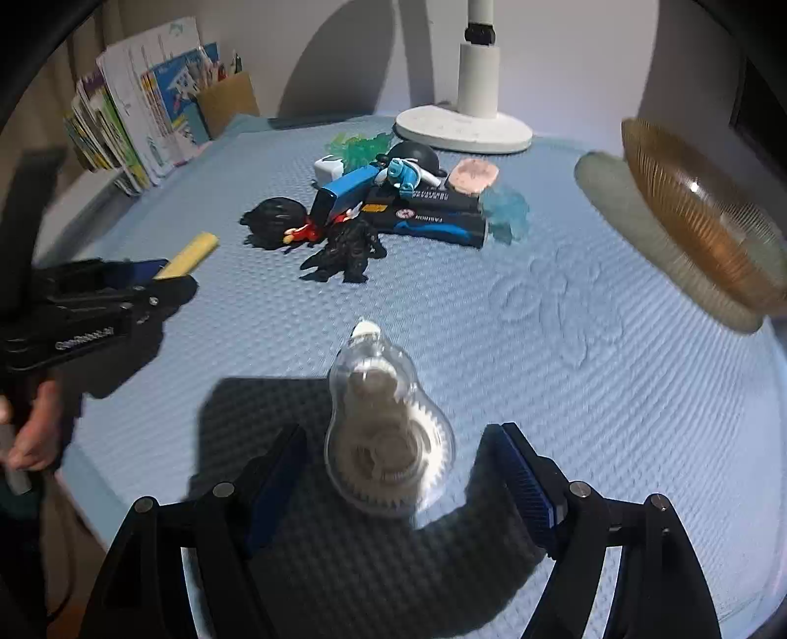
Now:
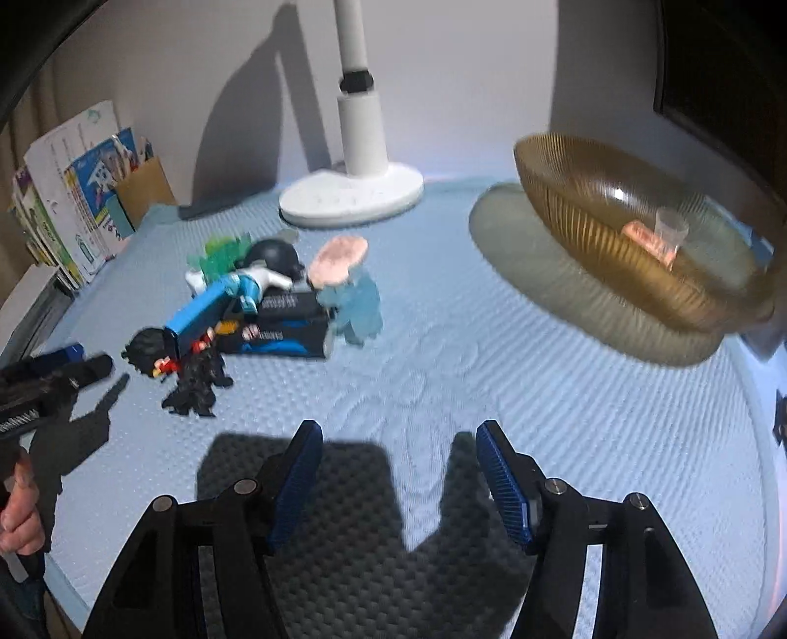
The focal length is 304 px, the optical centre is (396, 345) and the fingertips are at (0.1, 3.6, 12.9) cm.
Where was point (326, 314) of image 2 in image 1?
[479, 212]
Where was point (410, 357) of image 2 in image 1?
[551, 261]
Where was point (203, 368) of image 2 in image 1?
[363, 232]
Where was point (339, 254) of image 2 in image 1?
[478, 171]
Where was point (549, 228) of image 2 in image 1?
[644, 194]
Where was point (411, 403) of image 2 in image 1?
[558, 294]
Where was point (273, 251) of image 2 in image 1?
[419, 153]
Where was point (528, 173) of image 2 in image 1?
[636, 145]
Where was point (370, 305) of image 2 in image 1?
[521, 212]
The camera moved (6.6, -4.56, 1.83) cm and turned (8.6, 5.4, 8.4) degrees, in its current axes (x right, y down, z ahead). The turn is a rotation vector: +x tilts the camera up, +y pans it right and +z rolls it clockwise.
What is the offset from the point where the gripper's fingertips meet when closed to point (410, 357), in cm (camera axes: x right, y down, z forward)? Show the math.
Match in image 1: (551, 261)
Lens distortion: too large to triangulate
Depth by eye ~ 16.3 cm
Right of the camera = (x - centre x) * depth / focal length = (410 - 396) * 16.3 / 304 = 0.8 cm
Down from the camera = (y - centre y) * depth / focal length = (357 - 345) * 16.3 / 304 = 0.6 cm
From the fingertips = (right, down, depth) - fingertips = (0.8, 0.6, 16.3) - (0.1, 3.6, 12.9) = (0.7, -3.0, 3.4) cm
Between the fingers? no
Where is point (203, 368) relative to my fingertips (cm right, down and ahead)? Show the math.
Match in image 1: (363, 232)
Lens distortion: too large to triangulate
Depth by eye ~ 15.2 cm
Right of the camera ~ -11.3 cm
Down from the camera ~ 1.3 cm
From the fingertips = (right, down, depth) - fingertips = (-11.3, 1.3, 15.2) - (0.1, 3.6, 12.9) = (-11.4, -2.3, 2.3) cm
Between the fingers? no
